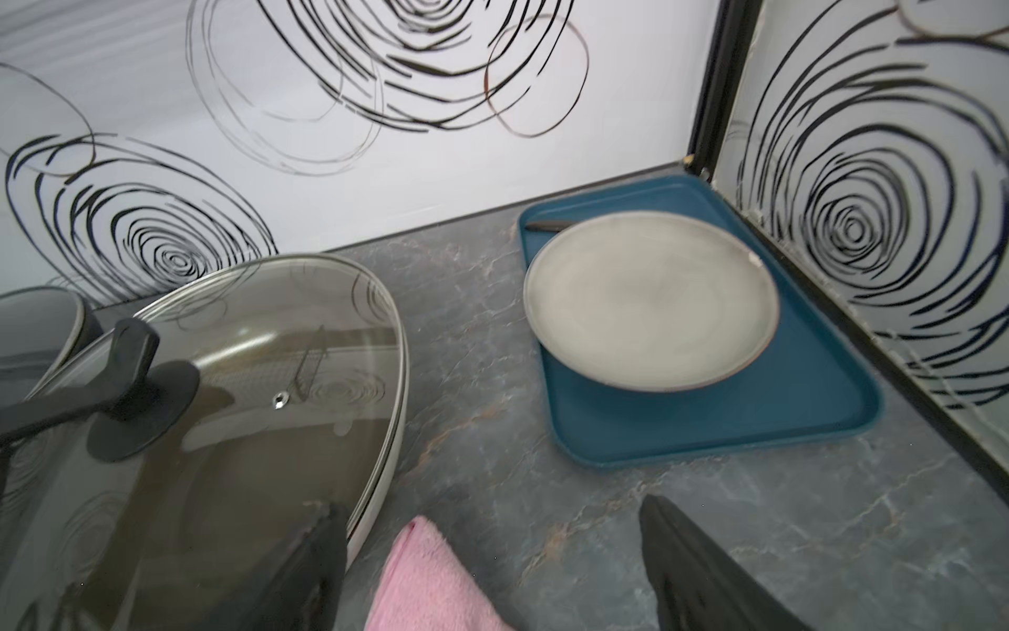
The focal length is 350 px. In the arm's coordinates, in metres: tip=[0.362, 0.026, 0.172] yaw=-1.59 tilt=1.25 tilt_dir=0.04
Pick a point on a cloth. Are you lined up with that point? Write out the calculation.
Cloth: pixel (429, 597)
Spot straight below the gripper: (539, 612)
Error right in the image ≈ -0.058 m
Error up in the image ≈ 0.003 m
Image right, in the arm's axes = (cos(yaw), sin(yaw)) = (cos(-1.59), sin(-1.59)) = (-0.019, -1.000)
Image up, in the arm's axes = (-sin(yaw), cos(yaw)) = (1.000, -0.019)
Move = error right × image right + error up × image up = -0.058 × (-0.019, -1.000) + 0.003 × (1.000, -0.019) = (0.004, 0.058) m
Goal = tip + move = (0.362, 0.026) + (0.004, 0.058) = (0.366, 0.084) m
Distance to move = √(0.004² + 0.058²) = 0.058 m
Lined up (within 0.02 m)? 0.058 ≥ 0.02, so no
